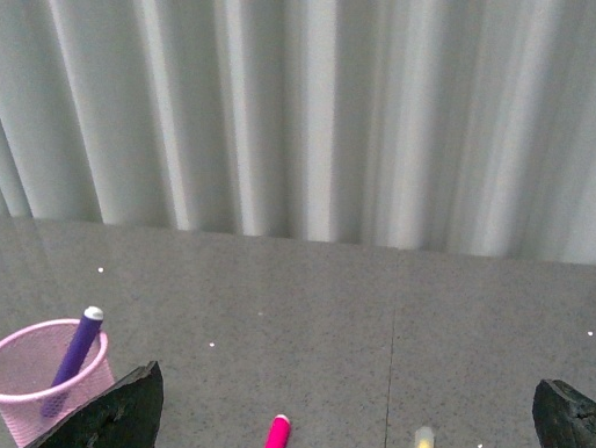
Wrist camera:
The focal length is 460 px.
Query: Scanning the gripper right-to-left across the camera view, does it line up with the cup before or after crossing where it is now?
a. after
b. before
Result: a
Query: Imagine wiping the image blank with a sideways stroke beginning at the right border. Does the cup vanish ahead of the centre point?
a. no
b. yes
Result: a
